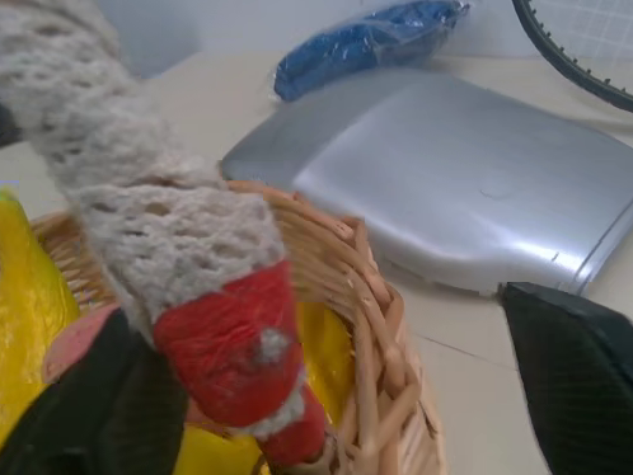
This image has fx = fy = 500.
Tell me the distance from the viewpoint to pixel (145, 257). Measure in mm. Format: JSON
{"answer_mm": 64}

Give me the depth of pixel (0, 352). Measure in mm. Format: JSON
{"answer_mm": 187}

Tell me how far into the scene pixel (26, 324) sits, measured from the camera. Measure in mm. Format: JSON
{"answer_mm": 190}

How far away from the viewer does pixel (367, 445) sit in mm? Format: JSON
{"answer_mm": 108}

